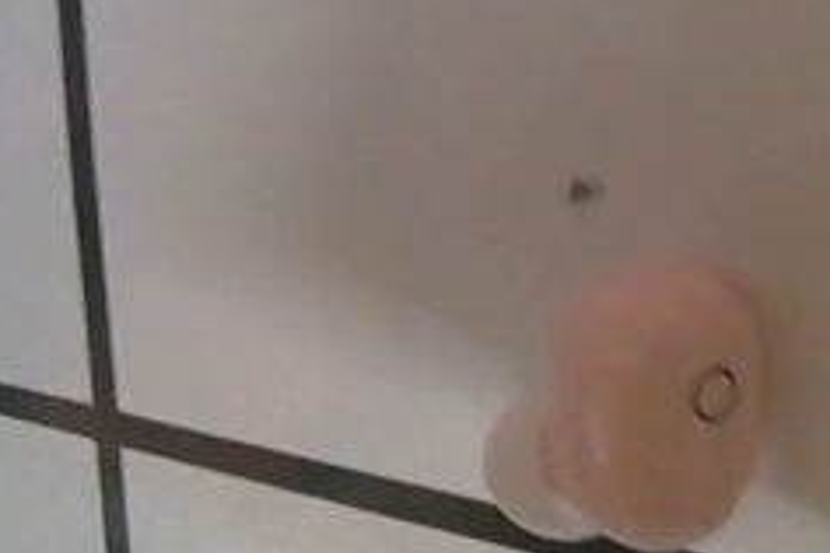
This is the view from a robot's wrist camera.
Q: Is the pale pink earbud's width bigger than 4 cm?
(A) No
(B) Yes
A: (A)
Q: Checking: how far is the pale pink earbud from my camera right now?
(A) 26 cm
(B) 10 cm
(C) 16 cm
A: (B)
